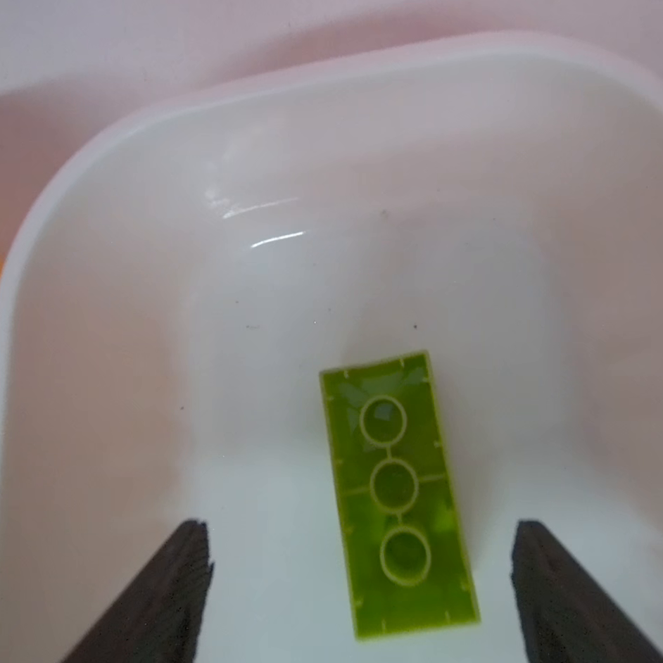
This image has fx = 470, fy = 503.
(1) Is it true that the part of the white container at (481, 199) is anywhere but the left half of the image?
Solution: Yes.
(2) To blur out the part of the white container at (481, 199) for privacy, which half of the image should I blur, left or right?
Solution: Right.
